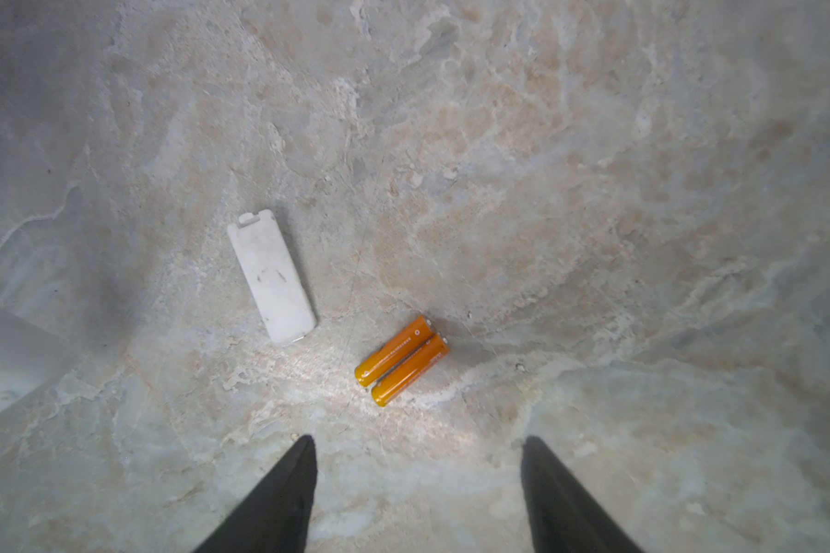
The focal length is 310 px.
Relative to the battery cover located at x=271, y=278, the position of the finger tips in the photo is lower.
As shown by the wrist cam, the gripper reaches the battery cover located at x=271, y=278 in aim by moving up.
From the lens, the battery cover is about 0.152 m away.
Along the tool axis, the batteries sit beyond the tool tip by 0.053 m.
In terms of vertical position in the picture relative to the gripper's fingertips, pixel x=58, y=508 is further down.
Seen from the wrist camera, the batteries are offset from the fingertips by 0.006 m to the left.
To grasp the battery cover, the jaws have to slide left.
